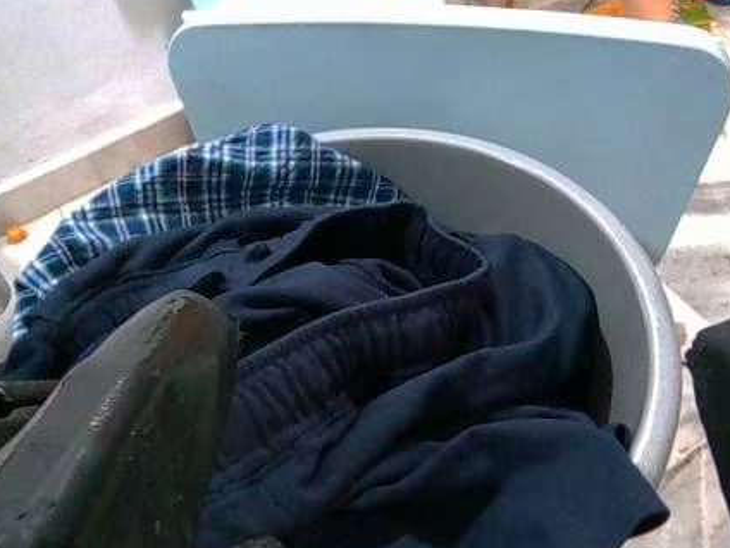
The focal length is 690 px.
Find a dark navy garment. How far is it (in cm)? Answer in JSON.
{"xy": [422, 400], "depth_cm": 32.1}
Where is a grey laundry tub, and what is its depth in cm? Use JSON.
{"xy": [612, 278], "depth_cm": 38.7}
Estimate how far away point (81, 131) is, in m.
1.306
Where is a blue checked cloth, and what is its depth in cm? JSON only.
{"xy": [197, 185], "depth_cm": 44.4}
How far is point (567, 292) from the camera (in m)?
0.401
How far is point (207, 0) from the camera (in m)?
1.242
